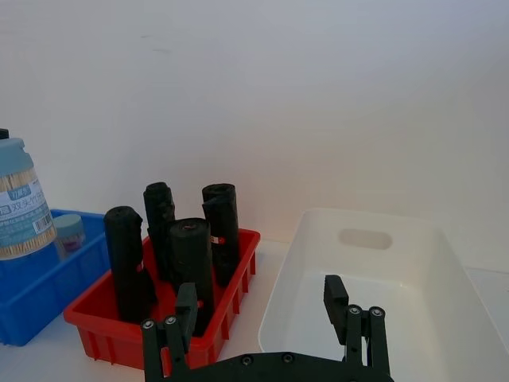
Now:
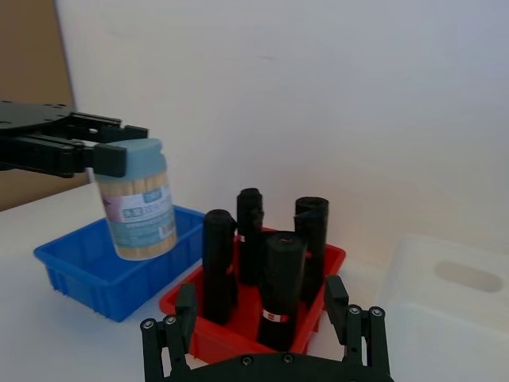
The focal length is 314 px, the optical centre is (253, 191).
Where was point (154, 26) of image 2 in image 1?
[34, 19]
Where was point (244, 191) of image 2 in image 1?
[150, 186]
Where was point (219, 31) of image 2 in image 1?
[109, 24]
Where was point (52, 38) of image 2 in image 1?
out of view
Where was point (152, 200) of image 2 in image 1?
[19, 196]
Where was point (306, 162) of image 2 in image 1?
[215, 153]
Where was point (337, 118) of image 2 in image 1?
[238, 106]
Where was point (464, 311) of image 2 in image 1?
[365, 270]
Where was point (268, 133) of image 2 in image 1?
[174, 127]
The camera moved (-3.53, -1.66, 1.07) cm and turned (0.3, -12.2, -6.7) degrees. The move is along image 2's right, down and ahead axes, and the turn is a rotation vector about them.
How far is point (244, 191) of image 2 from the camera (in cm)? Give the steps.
In image 1: (150, 186)
Lens distortion: small
Corrected for the turn = (150, 186) rotated by (-0.3, 12.2, 6.7) degrees = (221, 180)
Parallax in x = 221 - 244 = -23 px
Pixels from centre = 221 - 253 = -32 px
Depth = (focal length * move right - pixels from centre * move ahead) / parallax = (314 * (-3.53) - (-32) * 1.07) / (-23) = (-1108.42 - (-34.24)) / (-23) = -1074.18 / (-23) = 46.7 cm
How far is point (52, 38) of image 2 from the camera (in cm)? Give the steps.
In image 1: out of view, so can't triangulate
Depth by eye ~ 75.7 cm
